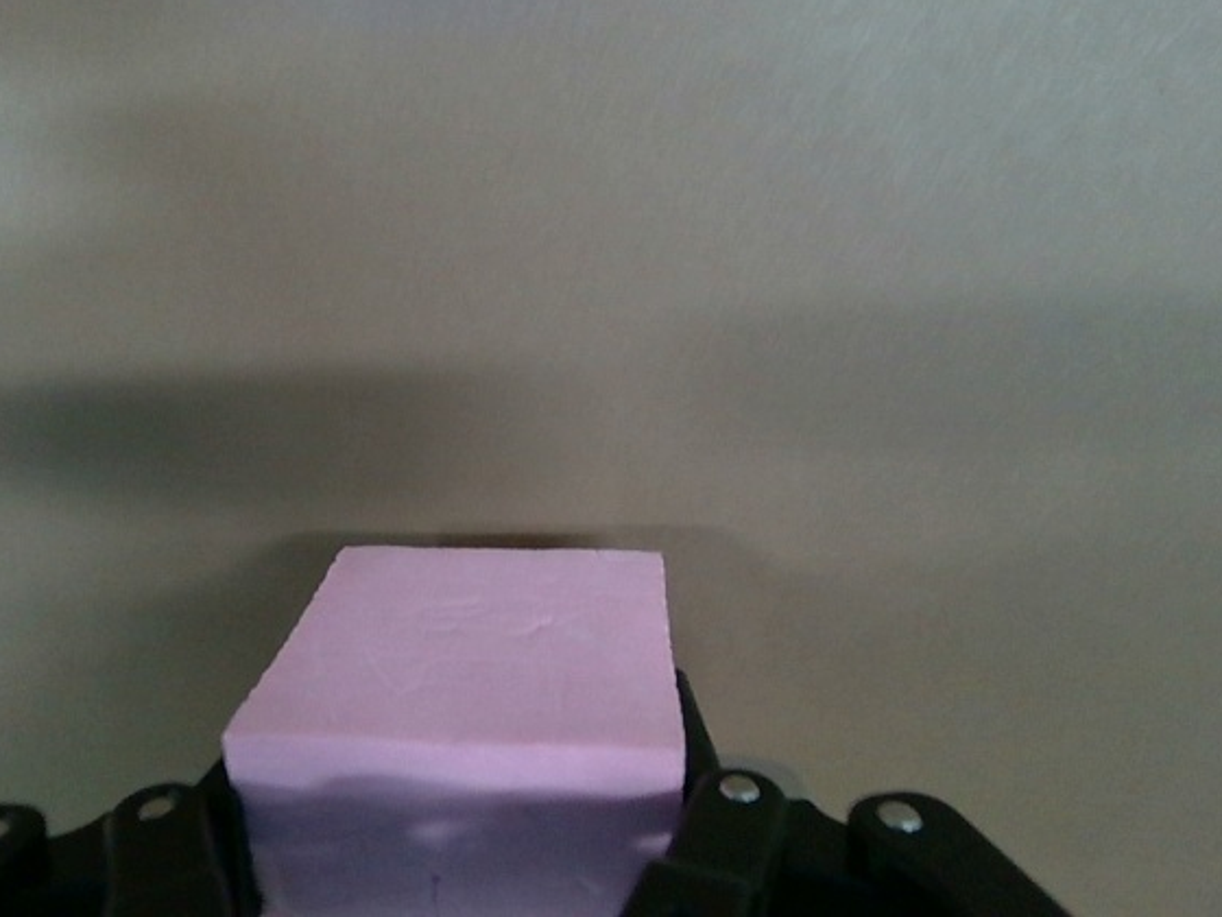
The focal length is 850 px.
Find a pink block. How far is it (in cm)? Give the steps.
Pixel: (457, 743)
Opposite edges: (225, 732), (681, 732)
Size in the image = 681 - 225 = 456 px
Real size ≈ 6.1 cm
Distance = focal length × real size / size in the image = 850 × 6.1 / 456 = 11.4 cm
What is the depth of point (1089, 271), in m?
0.18
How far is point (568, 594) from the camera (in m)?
0.15
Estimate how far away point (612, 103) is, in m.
0.18
